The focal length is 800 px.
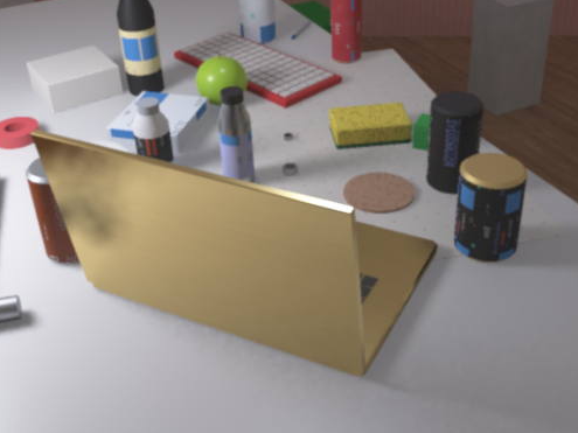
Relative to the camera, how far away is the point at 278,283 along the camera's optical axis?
29.64 inches

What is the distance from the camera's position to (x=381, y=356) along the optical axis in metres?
0.82

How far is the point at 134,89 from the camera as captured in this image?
1.33 meters

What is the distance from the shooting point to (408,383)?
0.79m

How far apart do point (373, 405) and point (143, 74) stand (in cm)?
75.8

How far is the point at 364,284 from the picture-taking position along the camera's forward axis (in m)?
0.89

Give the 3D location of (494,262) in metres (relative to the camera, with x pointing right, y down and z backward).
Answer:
(0.238, 0.053, -0.928)

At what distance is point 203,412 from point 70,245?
295mm

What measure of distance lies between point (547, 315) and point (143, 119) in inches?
22.58

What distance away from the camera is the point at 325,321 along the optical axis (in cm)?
75.8

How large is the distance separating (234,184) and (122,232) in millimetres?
186

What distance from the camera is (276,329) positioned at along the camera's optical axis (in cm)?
80.6

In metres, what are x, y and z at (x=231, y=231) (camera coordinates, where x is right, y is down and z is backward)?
(-0.052, 0.014, -0.735)

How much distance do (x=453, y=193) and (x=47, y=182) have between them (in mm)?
510

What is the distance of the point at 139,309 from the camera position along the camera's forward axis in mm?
892

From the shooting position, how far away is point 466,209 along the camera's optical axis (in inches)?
35.67

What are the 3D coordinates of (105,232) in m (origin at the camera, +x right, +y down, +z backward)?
(-0.191, 0.017, -0.837)
